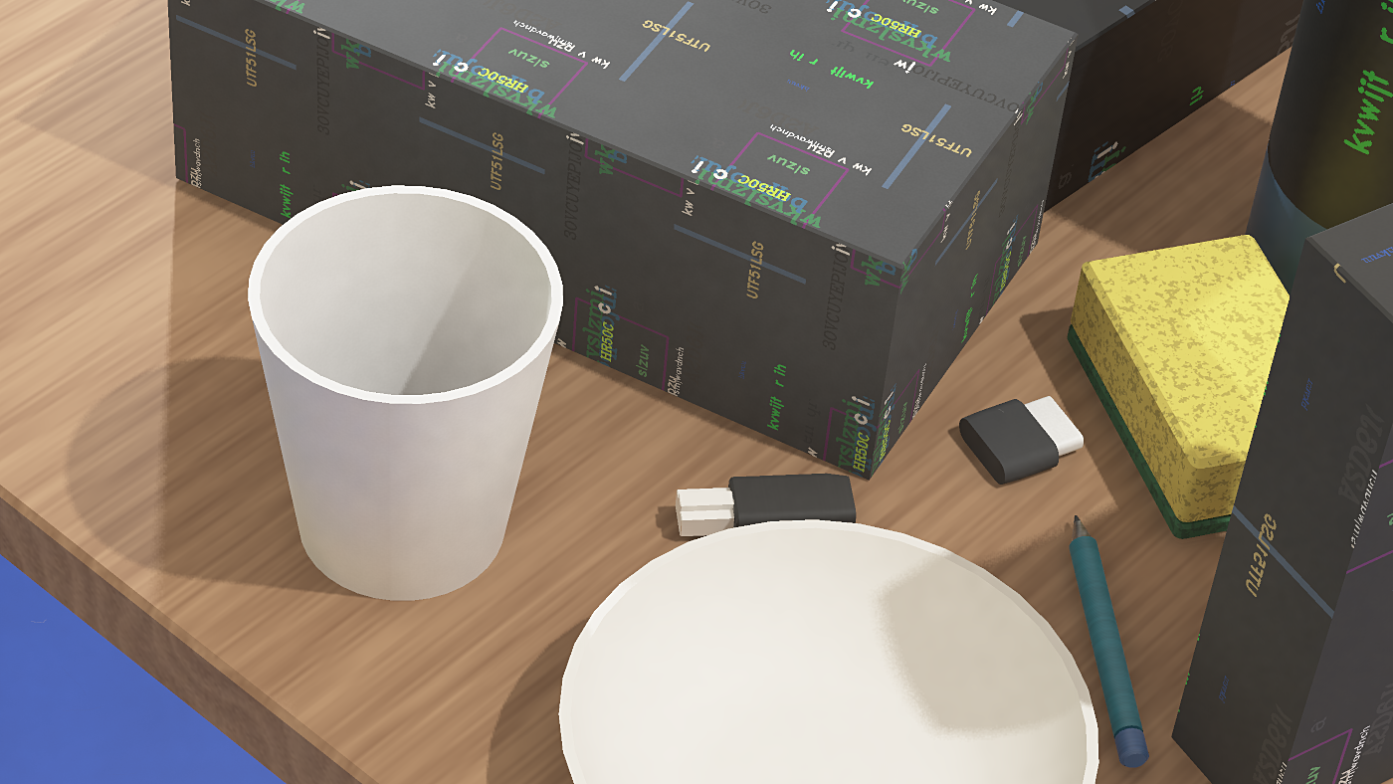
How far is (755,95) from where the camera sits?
3.183 feet

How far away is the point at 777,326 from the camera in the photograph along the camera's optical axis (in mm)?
963

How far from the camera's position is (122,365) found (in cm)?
99.6

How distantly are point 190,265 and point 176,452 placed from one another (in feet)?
0.25

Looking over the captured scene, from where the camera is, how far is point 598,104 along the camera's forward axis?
3.157 feet

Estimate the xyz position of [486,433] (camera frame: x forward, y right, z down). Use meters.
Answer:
(0.892, -0.054, 0.011)

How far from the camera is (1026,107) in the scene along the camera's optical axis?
97.9 centimetres

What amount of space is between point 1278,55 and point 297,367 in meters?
0.40

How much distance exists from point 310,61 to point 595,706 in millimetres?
217

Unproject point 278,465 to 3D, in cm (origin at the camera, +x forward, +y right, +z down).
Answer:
(97.3, -11.7, 2.1)

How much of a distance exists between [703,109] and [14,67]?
9.73 inches

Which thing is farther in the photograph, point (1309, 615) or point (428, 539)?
point (428, 539)

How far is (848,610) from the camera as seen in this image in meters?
0.93

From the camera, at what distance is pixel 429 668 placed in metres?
0.93

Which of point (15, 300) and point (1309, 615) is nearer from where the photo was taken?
point (1309, 615)

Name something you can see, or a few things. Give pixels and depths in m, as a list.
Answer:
- sponge (1182, 366): 0.981 m

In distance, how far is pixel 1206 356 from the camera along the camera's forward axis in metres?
0.98
